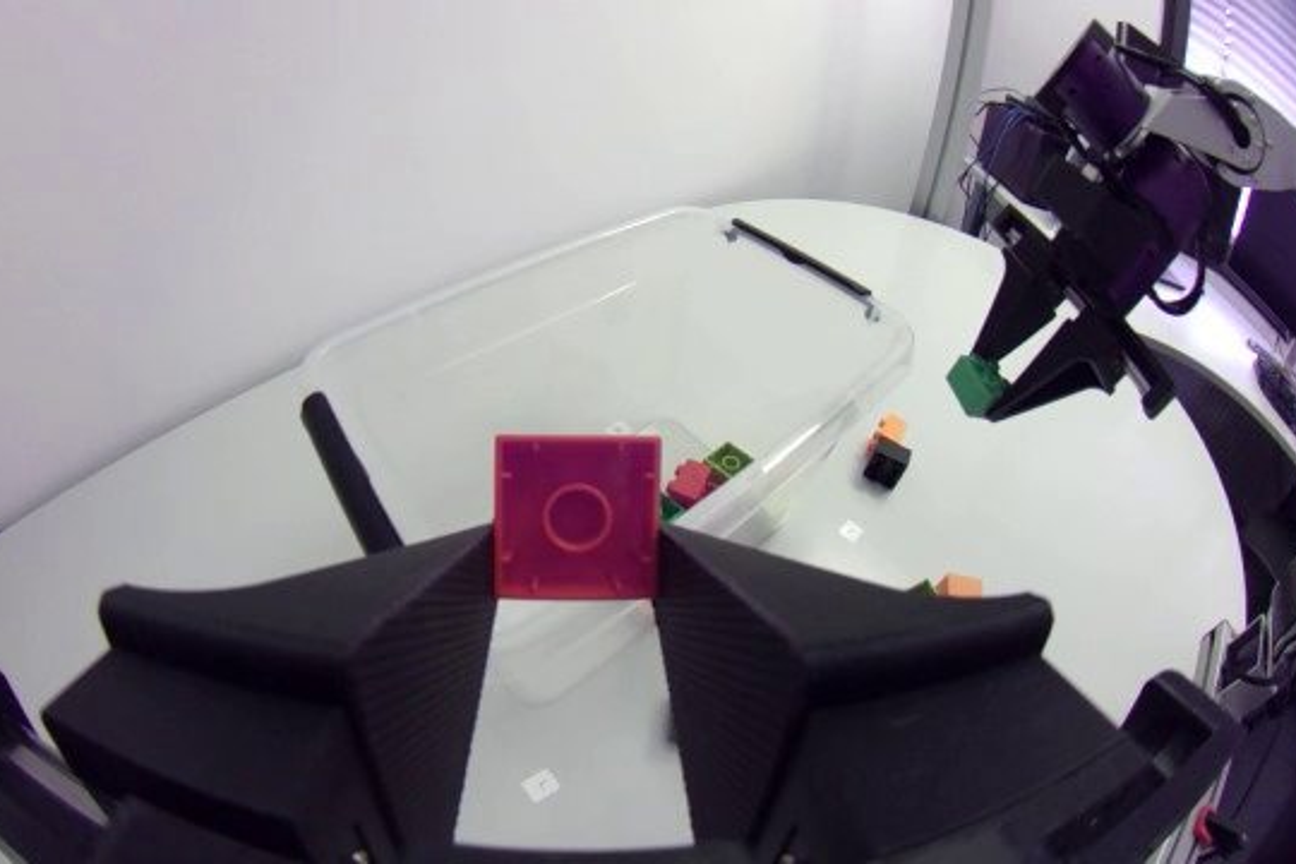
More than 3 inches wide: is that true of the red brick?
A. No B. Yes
A
